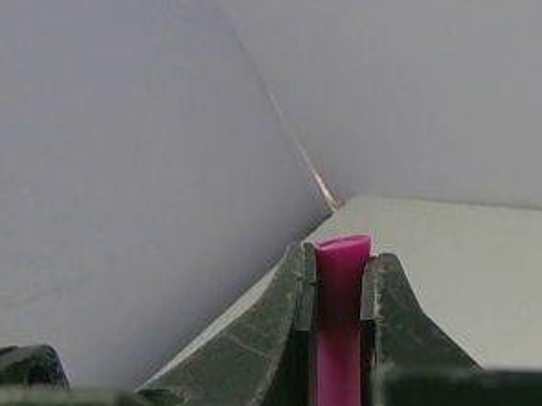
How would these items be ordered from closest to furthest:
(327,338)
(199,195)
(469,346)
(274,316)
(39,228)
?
(274,316), (327,338), (469,346), (39,228), (199,195)

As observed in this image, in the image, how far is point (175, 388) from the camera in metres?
0.082

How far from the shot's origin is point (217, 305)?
91.3 centimetres

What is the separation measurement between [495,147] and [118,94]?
41.3cm

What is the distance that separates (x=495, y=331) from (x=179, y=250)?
16.25 inches

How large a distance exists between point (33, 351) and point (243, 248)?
0.710m

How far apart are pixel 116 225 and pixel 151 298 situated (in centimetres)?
9.6

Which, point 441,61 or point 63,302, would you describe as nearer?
point 441,61

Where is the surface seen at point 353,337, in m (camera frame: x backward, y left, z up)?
(-0.147, -0.017, -0.027)

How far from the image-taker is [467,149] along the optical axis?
2.419 ft

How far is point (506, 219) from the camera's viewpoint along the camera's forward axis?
728 millimetres

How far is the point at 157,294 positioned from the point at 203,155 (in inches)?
6.76

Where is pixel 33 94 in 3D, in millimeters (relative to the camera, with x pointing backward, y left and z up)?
(-775, 238, 111)

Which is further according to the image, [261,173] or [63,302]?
[261,173]

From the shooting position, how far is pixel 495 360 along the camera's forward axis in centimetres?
56.4

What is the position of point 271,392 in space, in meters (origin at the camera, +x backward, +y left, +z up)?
(-0.082, 0.000, -0.021)

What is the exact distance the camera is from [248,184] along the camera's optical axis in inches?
36.55

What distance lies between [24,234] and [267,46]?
34.1 centimetres

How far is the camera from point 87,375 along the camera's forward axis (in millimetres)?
829

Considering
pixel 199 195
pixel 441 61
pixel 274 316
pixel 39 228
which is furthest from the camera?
pixel 199 195

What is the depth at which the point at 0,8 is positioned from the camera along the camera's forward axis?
75.0cm

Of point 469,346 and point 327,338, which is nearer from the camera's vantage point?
point 327,338

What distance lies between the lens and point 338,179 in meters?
0.956
